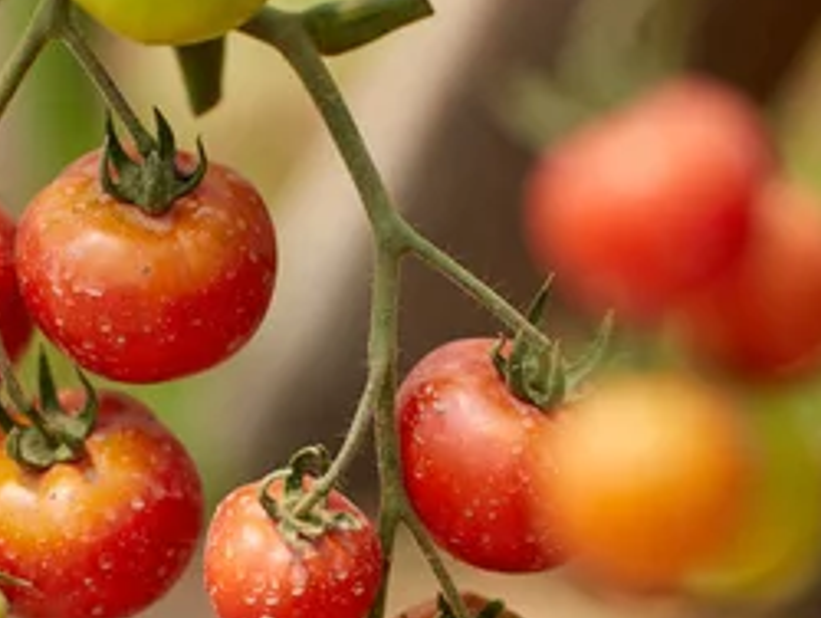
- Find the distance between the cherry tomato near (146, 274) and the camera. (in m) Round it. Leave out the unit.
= 0.58
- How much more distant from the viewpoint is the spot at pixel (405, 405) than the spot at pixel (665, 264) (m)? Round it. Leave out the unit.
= 0.16
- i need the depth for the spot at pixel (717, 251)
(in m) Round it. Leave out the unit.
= 0.44
